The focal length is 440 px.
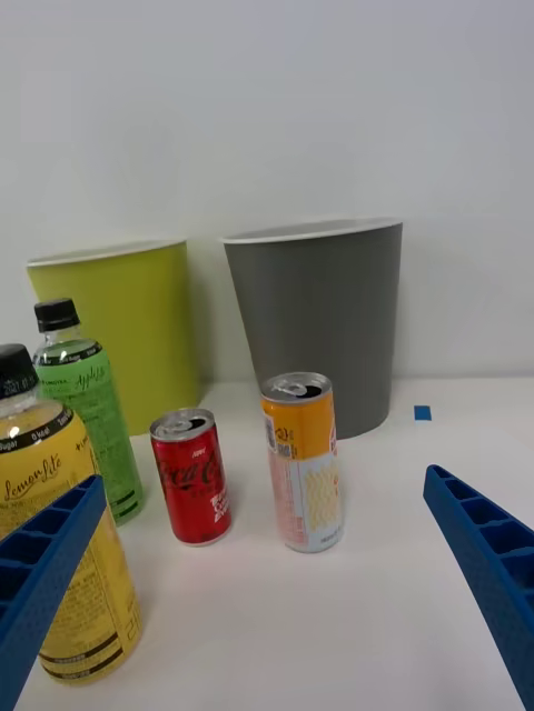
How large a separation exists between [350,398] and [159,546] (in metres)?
0.243

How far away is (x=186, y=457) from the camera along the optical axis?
1.067 ft

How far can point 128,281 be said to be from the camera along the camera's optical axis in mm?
489

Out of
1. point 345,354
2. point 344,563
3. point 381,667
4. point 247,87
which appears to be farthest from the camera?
point 247,87

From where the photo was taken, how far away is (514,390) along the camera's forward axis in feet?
1.830

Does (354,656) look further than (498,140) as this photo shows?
No

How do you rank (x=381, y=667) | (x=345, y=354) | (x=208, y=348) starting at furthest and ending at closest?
(x=208, y=348) → (x=345, y=354) → (x=381, y=667)

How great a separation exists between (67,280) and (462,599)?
0.467 m

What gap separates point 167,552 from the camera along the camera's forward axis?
14.14 inches

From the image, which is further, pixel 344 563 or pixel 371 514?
pixel 371 514

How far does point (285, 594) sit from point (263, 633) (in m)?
0.033

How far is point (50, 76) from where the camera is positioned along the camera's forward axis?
578mm

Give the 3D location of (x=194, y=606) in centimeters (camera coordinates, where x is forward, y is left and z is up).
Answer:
(30.7, 5.1, -17.8)

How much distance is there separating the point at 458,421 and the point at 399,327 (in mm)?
164

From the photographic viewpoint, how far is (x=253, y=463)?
1.535 feet

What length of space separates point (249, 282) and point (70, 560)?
14.05 inches

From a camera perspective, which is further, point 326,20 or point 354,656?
point 326,20

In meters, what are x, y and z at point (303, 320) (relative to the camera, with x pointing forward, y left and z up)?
(0.440, -0.038, 0.036)

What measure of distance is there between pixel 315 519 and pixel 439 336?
37.7 cm

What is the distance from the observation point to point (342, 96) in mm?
523

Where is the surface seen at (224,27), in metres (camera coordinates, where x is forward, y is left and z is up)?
(0.521, 0.050, 0.398)

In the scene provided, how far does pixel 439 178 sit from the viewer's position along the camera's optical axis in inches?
21.04

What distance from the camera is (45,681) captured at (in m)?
0.267
